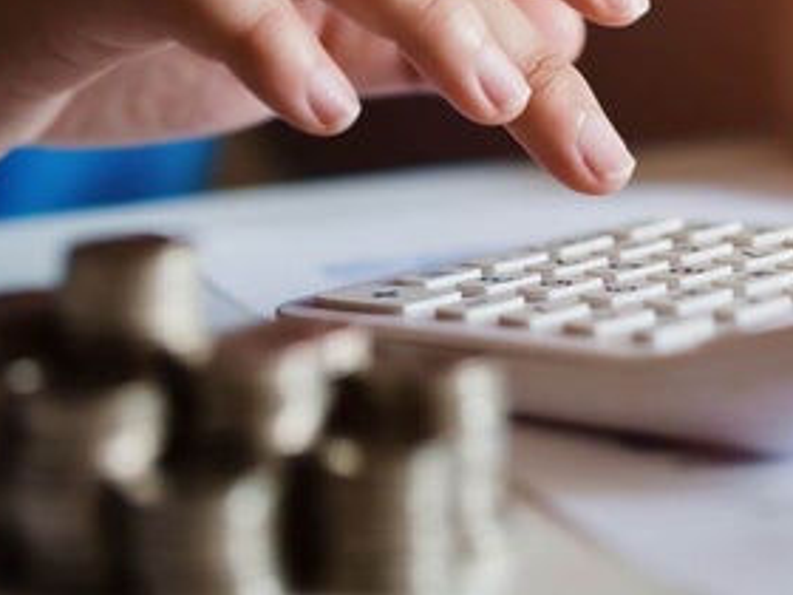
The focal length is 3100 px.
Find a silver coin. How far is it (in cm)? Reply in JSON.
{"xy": [134, 298], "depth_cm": 47.7}
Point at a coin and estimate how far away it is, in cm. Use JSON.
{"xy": [199, 545], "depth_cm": 45.6}
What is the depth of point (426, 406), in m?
0.473
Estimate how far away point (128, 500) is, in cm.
45.6
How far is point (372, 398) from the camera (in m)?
0.481
